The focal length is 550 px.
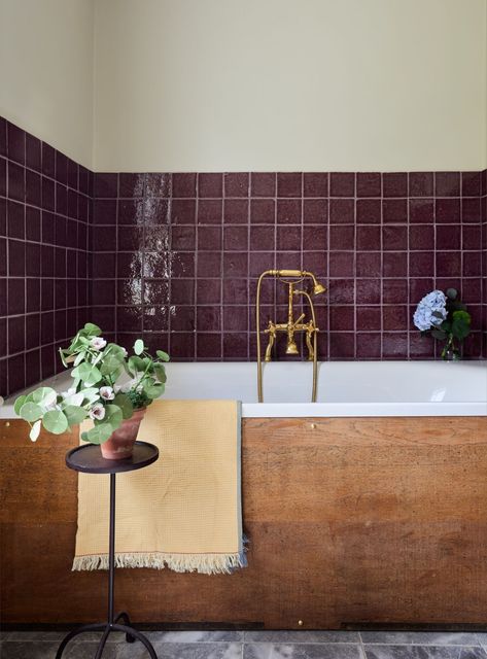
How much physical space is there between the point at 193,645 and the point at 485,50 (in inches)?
109

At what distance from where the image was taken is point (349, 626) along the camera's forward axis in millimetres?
1621

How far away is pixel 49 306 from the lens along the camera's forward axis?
6.92 ft

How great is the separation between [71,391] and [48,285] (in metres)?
0.93

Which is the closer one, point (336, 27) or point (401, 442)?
point (401, 442)

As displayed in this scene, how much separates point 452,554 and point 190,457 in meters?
0.81

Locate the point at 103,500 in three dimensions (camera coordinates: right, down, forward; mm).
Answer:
(-400, 490, 1568)

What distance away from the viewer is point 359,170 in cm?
261

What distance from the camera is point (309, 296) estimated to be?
8.53 feet

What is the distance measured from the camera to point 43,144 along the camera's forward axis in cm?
201

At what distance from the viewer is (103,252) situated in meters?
2.63

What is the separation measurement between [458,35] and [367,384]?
1696 mm

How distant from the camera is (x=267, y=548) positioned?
1592 mm

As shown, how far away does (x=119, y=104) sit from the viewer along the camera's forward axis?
261 cm

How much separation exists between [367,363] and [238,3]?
1.79m

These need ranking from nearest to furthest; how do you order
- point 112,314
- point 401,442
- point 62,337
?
1. point 401,442
2. point 62,337
3. point 112,314

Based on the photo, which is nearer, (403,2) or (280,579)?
(280,579)

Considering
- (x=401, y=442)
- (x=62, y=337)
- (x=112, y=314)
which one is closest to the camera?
(x=401, y=442)

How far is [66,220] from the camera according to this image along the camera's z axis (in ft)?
7.44

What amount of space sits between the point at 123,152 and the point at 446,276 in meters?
1.65

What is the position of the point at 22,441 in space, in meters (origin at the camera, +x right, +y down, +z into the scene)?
(-0.63, 0.32, 1.57)

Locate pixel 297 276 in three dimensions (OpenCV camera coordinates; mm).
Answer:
(255, -253, 2613)
